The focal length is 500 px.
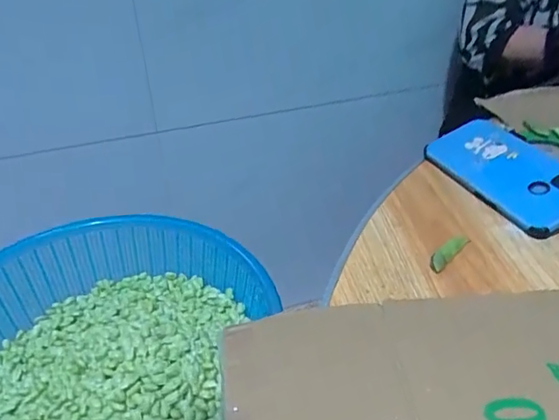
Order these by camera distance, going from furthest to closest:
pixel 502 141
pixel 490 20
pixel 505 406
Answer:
pixel 490 20, pixel 502 141, pixel 505 406

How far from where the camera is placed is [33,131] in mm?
530

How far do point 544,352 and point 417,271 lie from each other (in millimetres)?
107

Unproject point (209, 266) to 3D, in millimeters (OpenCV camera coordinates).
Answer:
(-98, 78, 690)

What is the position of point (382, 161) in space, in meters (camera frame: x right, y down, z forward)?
(0.243, -0.115, 1.199)

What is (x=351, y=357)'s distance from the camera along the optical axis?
1.092 feet

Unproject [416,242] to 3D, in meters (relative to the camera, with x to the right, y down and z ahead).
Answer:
(0.117, 0.027, 0.431)

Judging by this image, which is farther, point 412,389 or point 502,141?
point 502,141

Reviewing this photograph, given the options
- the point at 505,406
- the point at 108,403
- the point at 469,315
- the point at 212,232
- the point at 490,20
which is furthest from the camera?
the point at 490,20

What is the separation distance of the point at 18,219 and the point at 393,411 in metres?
0.733

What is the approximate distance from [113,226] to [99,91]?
0.302m

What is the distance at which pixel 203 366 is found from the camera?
50.7 cm

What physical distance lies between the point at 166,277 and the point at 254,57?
32.5 cm

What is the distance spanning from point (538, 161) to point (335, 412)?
1.083 feet

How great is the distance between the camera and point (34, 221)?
838 millimetres

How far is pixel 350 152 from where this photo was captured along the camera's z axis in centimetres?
112.3

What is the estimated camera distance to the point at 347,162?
115.2cm

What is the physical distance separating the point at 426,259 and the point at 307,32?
1.357 ft

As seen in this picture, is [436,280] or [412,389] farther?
[436,280]

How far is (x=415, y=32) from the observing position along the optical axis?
0.899 meters

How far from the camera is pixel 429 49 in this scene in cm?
96.1

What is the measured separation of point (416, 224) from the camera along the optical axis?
446 millimetres
